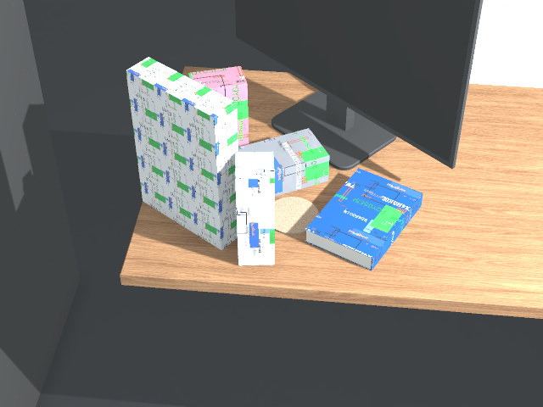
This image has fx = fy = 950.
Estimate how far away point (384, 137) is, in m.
1.897
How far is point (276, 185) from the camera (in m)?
1.765
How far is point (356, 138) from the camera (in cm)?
189.5
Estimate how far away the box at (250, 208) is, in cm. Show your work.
Actual size ≈ 6.1 cm
Opposite edges: (237, 208), (274, 208)
Size in pixels = 274 - 237 = 37 px
Depth = focal length · actual size / size in pixels = 950 · 6.1 / 37 = 156.6 cm
